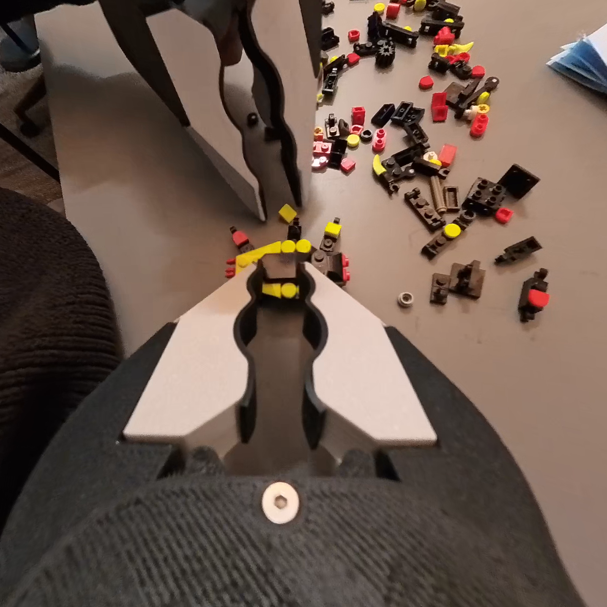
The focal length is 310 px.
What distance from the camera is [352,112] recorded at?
0.199 metres

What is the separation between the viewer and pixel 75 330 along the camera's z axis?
13.6cm

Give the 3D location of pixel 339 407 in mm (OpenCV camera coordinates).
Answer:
(8, 23, 71)

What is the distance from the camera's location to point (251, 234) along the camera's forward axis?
0.186 metres

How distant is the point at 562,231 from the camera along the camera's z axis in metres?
0.178

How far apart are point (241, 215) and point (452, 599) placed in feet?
0.606

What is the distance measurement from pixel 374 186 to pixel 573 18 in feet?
0.633

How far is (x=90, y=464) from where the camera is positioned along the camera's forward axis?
57mm

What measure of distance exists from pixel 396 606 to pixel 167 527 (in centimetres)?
3.4

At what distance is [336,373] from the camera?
79 mm

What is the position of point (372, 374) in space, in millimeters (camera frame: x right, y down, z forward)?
(17, 18, 80)

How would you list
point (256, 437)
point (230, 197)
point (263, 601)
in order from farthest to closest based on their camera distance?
point (230, 197) → point (256, 437) → point (263, 601)

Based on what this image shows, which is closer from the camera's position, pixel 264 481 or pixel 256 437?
pixel 264 481

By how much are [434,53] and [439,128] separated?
0.189ft

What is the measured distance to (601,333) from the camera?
163 millimetres

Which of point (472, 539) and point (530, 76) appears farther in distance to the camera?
point (530, 76)

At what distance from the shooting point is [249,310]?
3.97 inches

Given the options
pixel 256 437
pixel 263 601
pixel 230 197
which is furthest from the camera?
pixel 230 197

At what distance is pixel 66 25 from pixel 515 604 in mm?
425

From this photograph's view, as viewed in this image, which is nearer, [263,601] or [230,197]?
[263,601]

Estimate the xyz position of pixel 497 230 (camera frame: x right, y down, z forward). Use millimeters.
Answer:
(109, -42, 180)

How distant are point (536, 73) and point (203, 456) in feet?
0.960

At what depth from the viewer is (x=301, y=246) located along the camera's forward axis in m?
0.160
